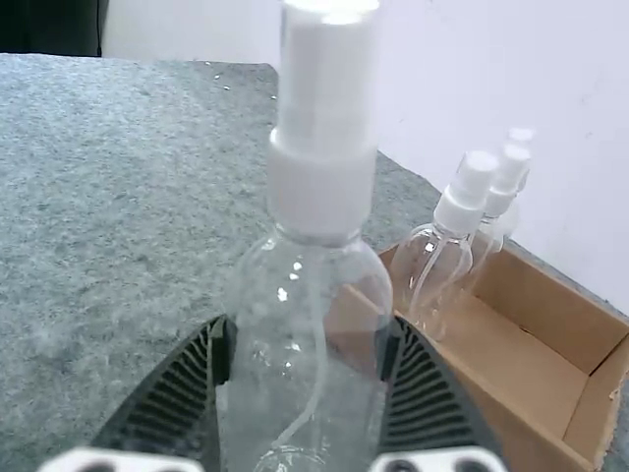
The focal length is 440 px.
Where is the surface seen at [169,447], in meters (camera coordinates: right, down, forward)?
(-0.029, 0.040, 0.085)

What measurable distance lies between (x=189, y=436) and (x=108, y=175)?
0.335 metres

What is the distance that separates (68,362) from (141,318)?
0.047 metres

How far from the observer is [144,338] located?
0.865 ft

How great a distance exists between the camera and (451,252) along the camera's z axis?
0.949ft

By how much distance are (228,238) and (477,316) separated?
21.8cm

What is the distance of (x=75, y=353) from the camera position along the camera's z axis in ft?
0.792

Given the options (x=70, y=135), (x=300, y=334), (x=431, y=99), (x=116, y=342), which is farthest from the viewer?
(x=431, y=99)

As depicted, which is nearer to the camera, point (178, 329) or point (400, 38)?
point (178, 329)

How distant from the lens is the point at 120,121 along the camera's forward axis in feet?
1.480

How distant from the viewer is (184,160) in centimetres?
42.3

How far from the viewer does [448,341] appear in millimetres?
345

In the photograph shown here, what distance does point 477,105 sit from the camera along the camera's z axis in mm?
528

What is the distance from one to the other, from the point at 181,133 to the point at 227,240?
17.1cm

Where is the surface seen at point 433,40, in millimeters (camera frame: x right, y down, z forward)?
(135, -239, 543)

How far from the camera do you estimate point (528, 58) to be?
0.476 m

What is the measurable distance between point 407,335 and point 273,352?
0.035 metres

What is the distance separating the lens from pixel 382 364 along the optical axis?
11.9 centimetres

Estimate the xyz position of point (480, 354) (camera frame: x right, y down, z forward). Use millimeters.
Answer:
(120, 90, 342)

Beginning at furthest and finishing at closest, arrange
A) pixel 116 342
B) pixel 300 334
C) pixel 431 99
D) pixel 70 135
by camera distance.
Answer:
pixel 431 99 > pixel 70 135 > pixel 116 342 > pixel 300 334

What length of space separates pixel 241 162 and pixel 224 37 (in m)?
0.480

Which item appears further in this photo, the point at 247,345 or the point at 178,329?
the point at 178,329

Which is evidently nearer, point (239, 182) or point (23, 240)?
point (23, 240)
